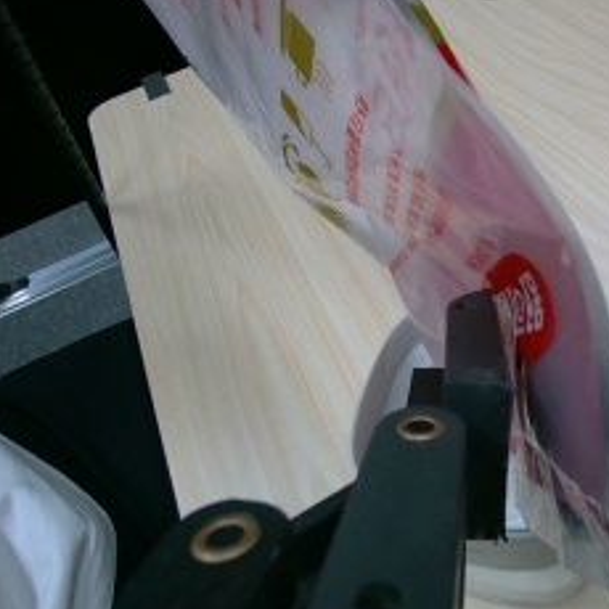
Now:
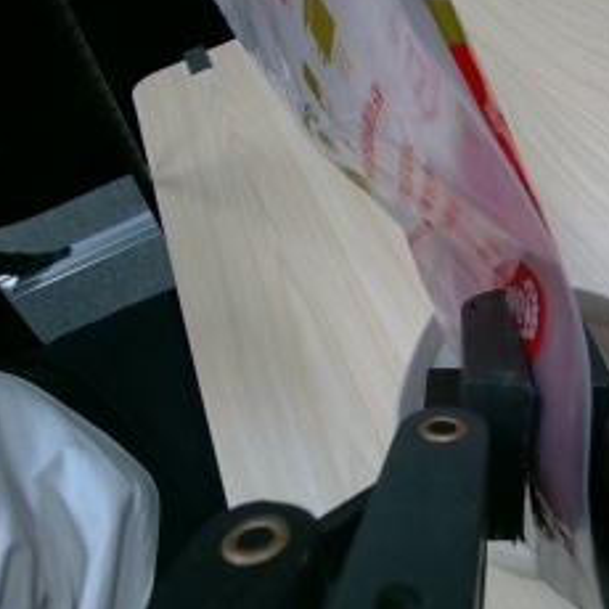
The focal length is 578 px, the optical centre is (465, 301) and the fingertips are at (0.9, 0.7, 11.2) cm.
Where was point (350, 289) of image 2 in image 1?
[312, 314]
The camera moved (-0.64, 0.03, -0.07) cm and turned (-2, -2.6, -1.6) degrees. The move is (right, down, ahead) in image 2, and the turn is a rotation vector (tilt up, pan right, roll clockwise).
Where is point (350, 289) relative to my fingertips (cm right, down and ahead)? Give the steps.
In image 1: (312, 314)
Lens distortion: small, but the shift is too small to rely on once the turn is undone
Depth ≈ 34.5 cm
Right of the camera = (x - centre x) × depth / focal length = (350 - 465) × 34.5 / 578 = -6.9 cm
Down from the camera = (y - centre y) × depth / focal length = (289 - 301) × 34.5 / 578 = -0.7 cm
Offset = (right, down, depth) - fingertips = (-6.9, -0.7, 34.5) - (0.9, 0.7, 11.2) = (-7.8, -1.4, 23.3) cm
Is that point where the fingertips would close? no
